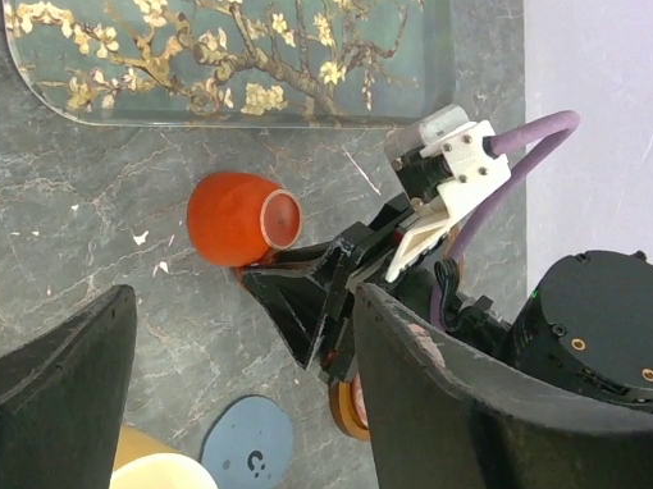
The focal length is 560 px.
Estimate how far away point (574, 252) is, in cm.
73.2
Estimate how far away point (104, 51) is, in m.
0.32
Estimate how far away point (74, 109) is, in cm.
30.4
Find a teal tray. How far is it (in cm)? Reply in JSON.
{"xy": [186, 22], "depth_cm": 35.1}
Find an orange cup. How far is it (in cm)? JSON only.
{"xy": [242, 210], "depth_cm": 34.4}
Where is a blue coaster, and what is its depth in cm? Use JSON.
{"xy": [250, 438], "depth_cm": 40.2}
